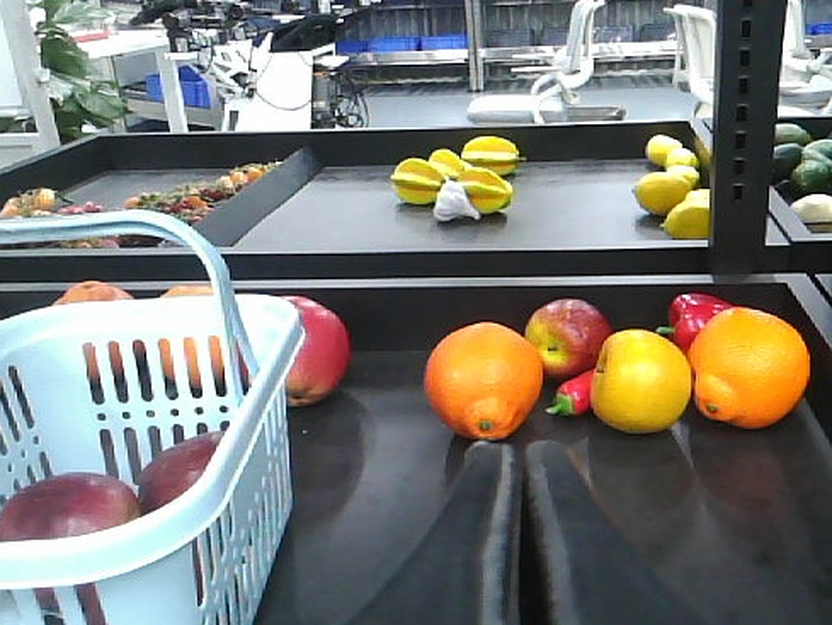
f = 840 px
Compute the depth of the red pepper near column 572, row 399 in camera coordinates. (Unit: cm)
70.3 centimetres
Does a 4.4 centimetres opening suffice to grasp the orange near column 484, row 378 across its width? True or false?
false
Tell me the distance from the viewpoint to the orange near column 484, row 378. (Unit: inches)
25.7 inches
